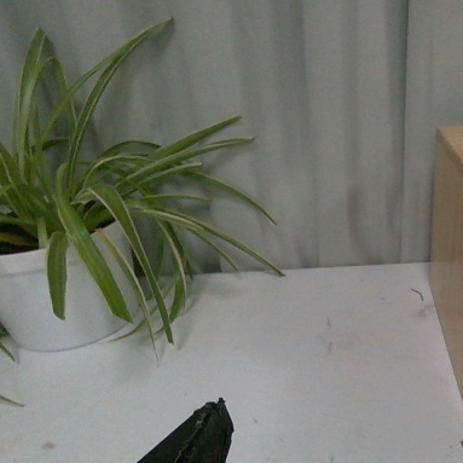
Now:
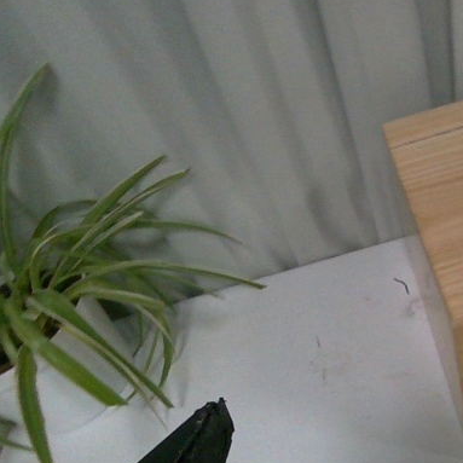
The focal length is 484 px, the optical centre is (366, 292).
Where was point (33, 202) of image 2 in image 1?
[106, 134]
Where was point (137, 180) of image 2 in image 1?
[206, 135]
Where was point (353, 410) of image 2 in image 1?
[355, 379]
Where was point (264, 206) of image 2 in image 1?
[308, 192]
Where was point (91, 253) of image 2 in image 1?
[143, 187]
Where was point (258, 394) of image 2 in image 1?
[260, 353]
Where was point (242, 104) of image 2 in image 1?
[319, 90]
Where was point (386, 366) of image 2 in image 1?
[393, 351]
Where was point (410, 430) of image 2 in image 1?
[410, 402]
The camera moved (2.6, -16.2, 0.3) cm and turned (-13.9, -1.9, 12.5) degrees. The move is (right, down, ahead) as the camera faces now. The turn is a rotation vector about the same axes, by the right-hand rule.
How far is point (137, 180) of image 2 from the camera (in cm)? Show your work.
In image 1: (206, 135)
Lens distortion: small
Without the rotation = (206, 135) rotated by (13.9, 1.9, -12.5) degrees = (161, 38)
Disparity in y = 38 - 180 = -142 px
Pixels from centre = 38 - 292 = -254 px
Depth = (focal length × move down - pixels from centre × move ahead) / disparity = (484 × (-16.2) - (-254) × 0.3) / (-142) = (-7840.8 - (-76.2)) / (-142) = -7764.6 / (-142) = 54.7 cm
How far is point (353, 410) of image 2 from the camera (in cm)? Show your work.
In image 1: (355, 379)
Lens distortion: small
Without the rotation = (355, 379) rotated by (13.9, 1.9, -12.5) degrees = (377, 260)
Disparity in y = 260 - 410 = -150 px
Pixels from centre = 260 - 292 = -32 px
Depth = (focal length × move down - pixels from centre × move ahead) / disparity = (484 × (-16.2) - (-32) × 0.3) / (-150) = (-7840.8 - (-9.6)) / (-150) = -7831.2 / (-150) = 52.2 cm
